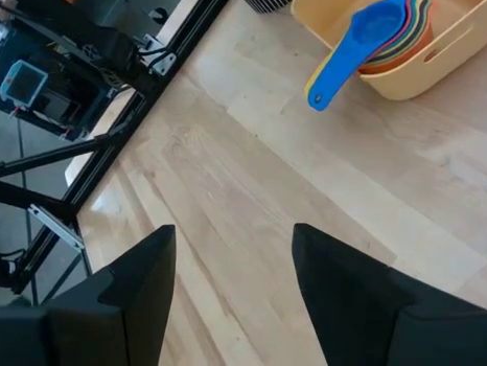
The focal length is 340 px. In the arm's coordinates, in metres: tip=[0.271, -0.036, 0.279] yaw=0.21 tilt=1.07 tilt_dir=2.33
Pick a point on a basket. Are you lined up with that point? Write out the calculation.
Basket: pixel (441, 56)
Spot straight below the gripper: (437, 312)
Error right in the image ≈ 0.075 m
Error up in the image ≈ 0.217 m
Image right, in the arm's axes = (cos(yaw), sin(yaw)) = (cos(0.21), sin(0.21)) = (0.978, 0.208)
Image up, in the arm's axes = (-sin(yaw), cos(yaw)) = (-0.208, 0.978)
Move = error right × image right + error up × image up = 0.075 × (0.978, 0.208) + 0.217 × (-0.208, 0.978) = (0.028, 0.228) m
Goal = tip + move = (0.271, -0.036) + (0.028, 0.228) = (0.299, 0.192) m
Length of the move = √(0.028² + 0.228²) = 0.230 m
Lined up (within 0.02 m)? 0.230 ≥ 0.02, so no
